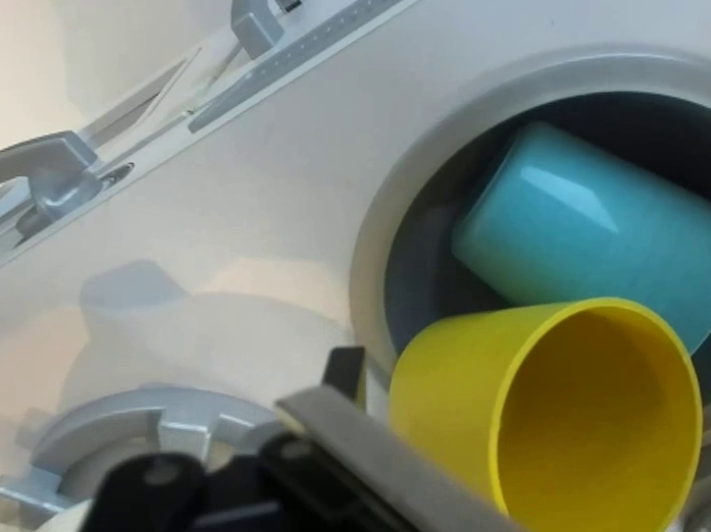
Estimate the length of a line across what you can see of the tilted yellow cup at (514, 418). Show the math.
True size ≈ 9.8 cm
Edges: (391, 418), (702, 418)
Apparent size = 702 − 391 = 311 px
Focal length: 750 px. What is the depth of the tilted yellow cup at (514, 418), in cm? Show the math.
Distance = focal length × true size / apparent size = 750 × 9.8 / 311 = 23.6 cm
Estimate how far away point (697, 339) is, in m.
0.242
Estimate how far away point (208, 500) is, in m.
0.103
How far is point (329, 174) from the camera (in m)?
0.231
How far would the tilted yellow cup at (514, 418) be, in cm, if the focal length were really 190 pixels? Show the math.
Distance = focal length × true size / apparent size = 190 × 9.8 / 311 = 6.0 cm
